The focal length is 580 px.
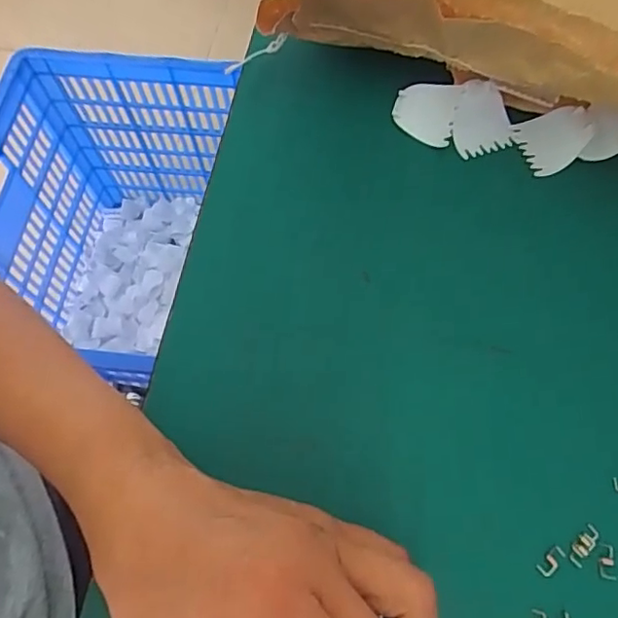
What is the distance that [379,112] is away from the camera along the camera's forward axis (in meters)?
0.360

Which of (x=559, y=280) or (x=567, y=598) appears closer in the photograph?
(x=567, y=598)

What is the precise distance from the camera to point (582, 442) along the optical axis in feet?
0.937

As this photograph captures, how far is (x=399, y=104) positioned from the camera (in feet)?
1.178

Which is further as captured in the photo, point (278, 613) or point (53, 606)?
point (53, 606)

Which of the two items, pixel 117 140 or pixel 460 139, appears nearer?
pixel 460 139

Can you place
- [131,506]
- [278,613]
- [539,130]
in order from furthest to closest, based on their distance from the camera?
[539,130] → [131,506] → [278,613]

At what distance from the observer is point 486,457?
0.291 meters

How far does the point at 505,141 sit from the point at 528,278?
0.094 meters

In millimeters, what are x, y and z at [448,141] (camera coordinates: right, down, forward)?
(86, -104, 346)

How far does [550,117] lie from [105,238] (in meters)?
0.940

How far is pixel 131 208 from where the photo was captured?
44.97 inches

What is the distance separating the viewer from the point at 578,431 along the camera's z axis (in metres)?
0.288

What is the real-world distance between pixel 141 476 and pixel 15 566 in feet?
0.516

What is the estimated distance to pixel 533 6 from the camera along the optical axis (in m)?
0.270

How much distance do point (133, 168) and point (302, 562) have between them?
0.975 m

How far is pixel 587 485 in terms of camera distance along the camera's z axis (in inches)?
10.94

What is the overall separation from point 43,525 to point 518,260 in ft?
1.067

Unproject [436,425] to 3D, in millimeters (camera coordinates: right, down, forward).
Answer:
(65, 58, 300)

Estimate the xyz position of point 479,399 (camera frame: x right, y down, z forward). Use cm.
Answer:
(8.8, 4.6, 30.3)

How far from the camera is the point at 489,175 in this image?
34.9cm

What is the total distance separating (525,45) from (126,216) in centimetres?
97.7

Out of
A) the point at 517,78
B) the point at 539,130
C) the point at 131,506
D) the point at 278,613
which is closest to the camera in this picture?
the point at 278,613
